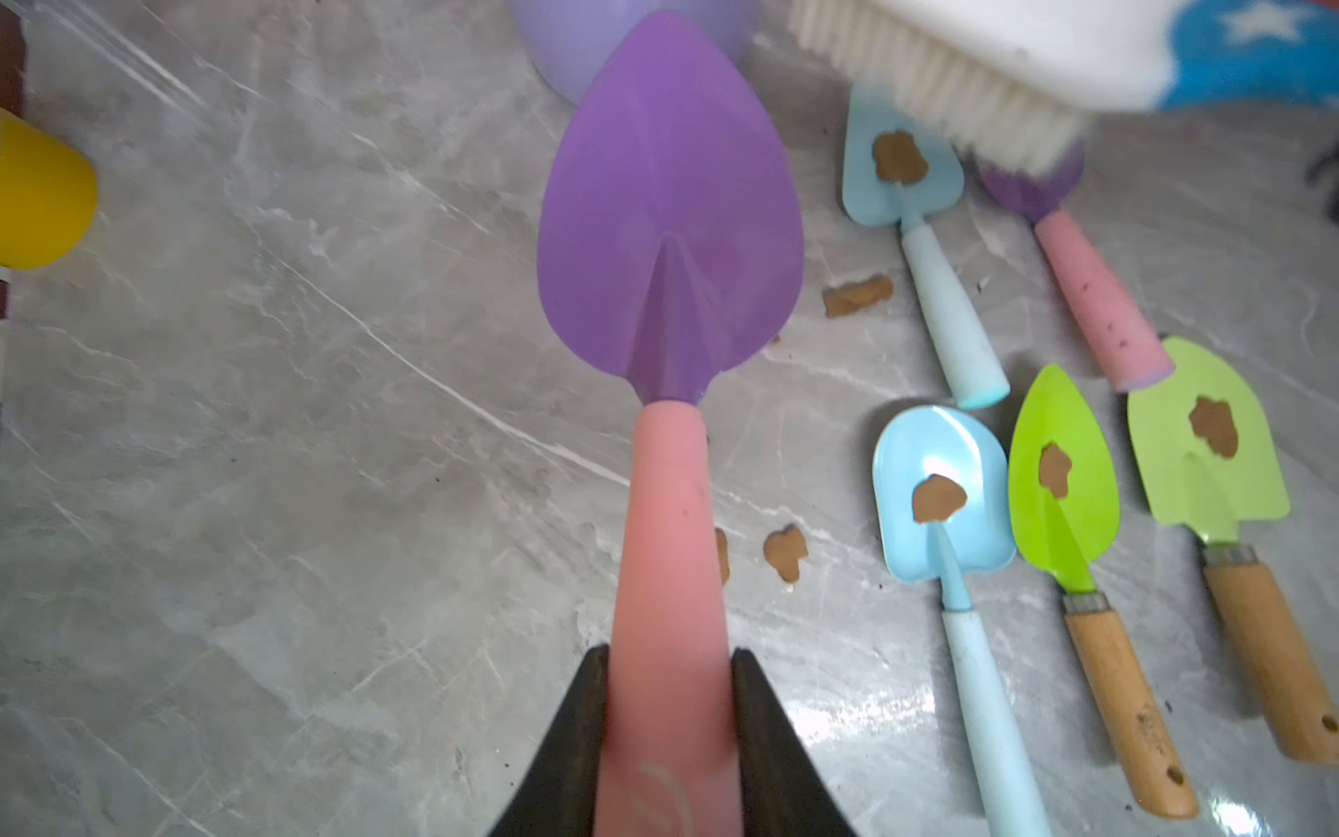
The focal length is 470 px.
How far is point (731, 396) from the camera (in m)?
0.280
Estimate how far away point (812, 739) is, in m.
0.249
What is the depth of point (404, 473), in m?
0.284
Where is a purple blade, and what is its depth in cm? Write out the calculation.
Position in the image: (671, 234)
Endpoints: (578, 355), (760, 104)
Size in pixels = sqrt((760 - 578)**2 + (355 - 104)**2) = 310 px
Real size ~ 7.9 cm
Distance = focal length * real size / size in pixels = 470 * 7.9 / 310 = 12.0 cm
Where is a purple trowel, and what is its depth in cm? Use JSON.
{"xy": [1118, 333], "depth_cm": 24.3}
